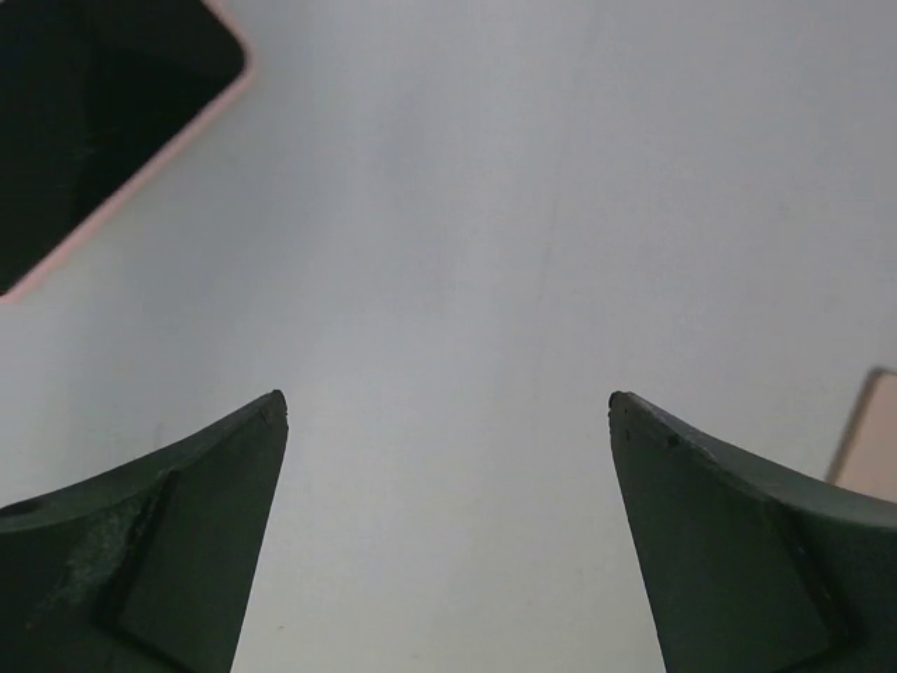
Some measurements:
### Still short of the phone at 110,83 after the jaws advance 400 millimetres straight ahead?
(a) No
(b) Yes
a

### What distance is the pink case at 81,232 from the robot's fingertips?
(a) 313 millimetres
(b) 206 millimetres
b

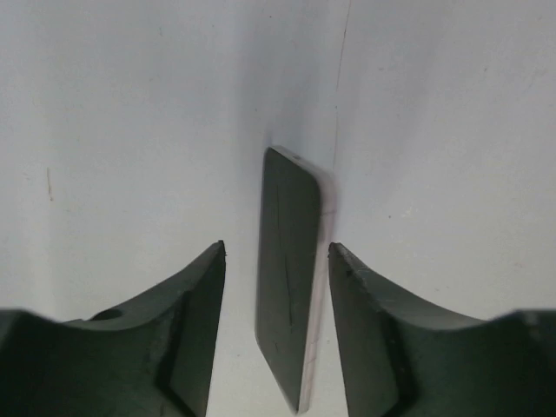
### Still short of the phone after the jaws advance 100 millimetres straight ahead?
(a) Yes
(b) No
b

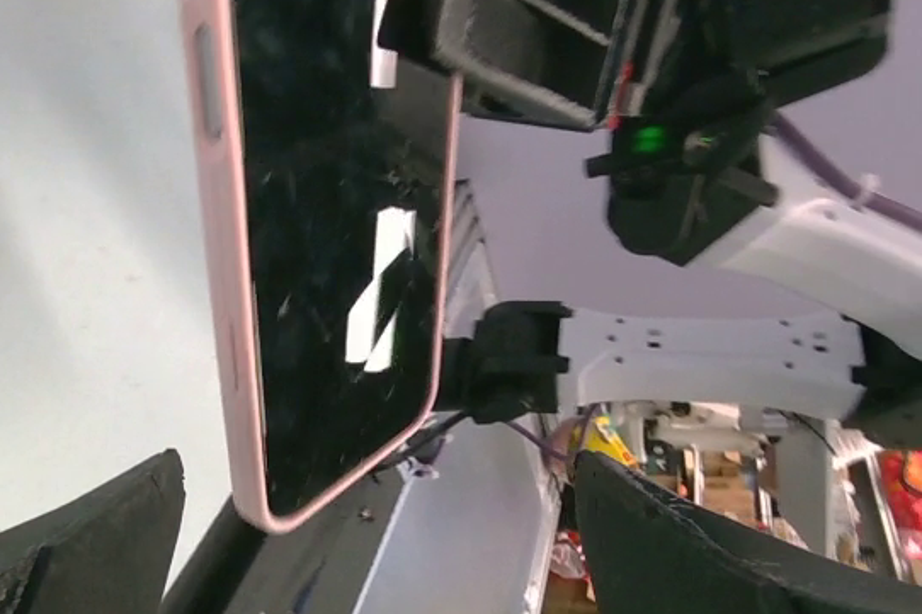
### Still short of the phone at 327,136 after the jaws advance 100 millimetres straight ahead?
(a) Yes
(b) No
b

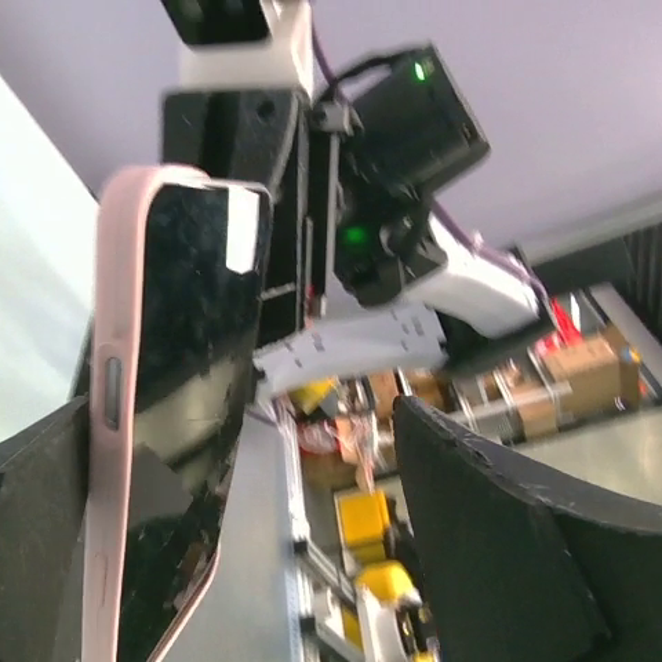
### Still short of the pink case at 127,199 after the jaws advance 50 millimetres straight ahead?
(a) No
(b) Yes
a

